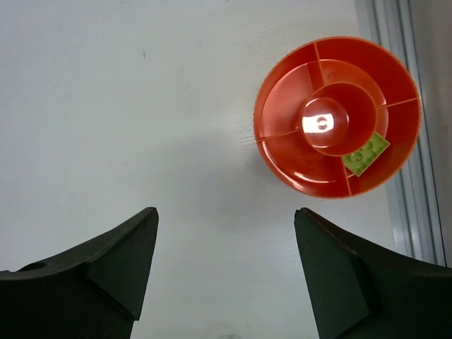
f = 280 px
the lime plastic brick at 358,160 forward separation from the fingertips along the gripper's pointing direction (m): 0.117
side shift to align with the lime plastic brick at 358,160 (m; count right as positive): +0.137
